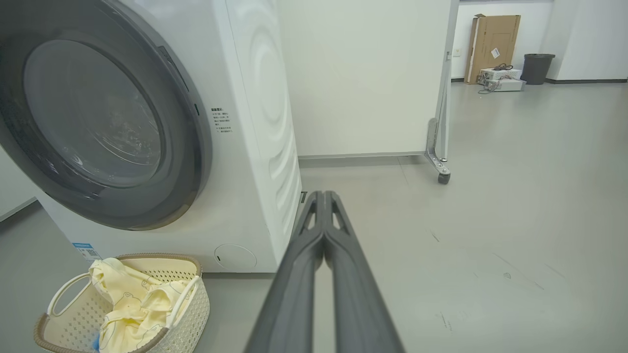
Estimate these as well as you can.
the spot at (383,69) depth: 95 centimetres
farther item, the spot at (362,137) vs the spot at (491,102): The spot at (491,102)
camera-to-spot at (537,116) distance: 164 centimetres
